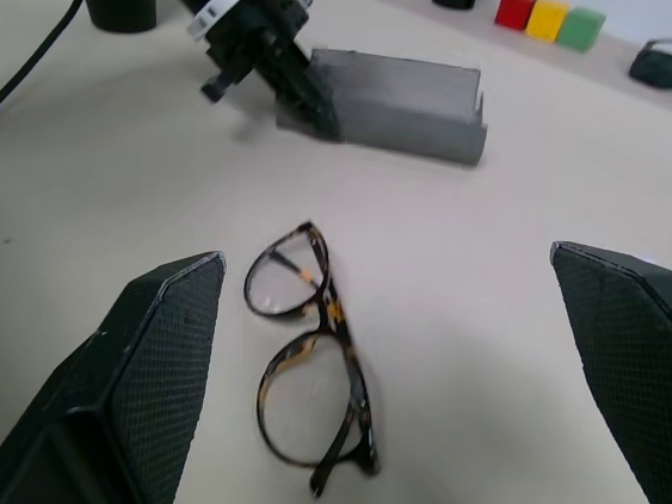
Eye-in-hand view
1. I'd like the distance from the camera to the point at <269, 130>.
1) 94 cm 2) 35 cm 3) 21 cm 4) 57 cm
2
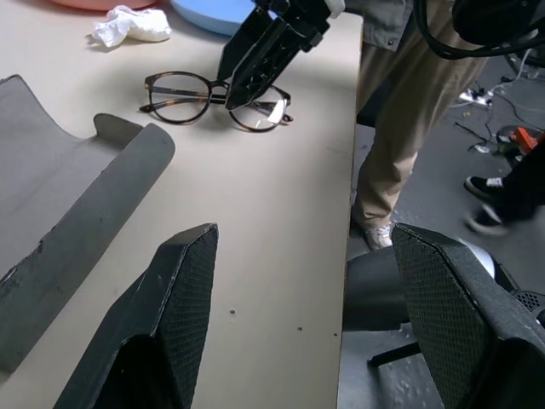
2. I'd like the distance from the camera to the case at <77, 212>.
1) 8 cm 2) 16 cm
2
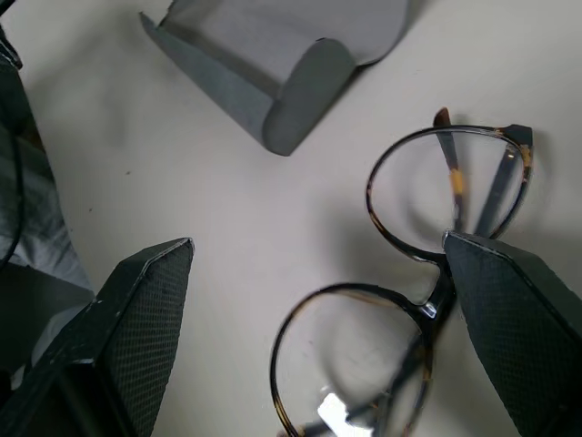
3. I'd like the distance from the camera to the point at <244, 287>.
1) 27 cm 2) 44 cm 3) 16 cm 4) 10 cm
3
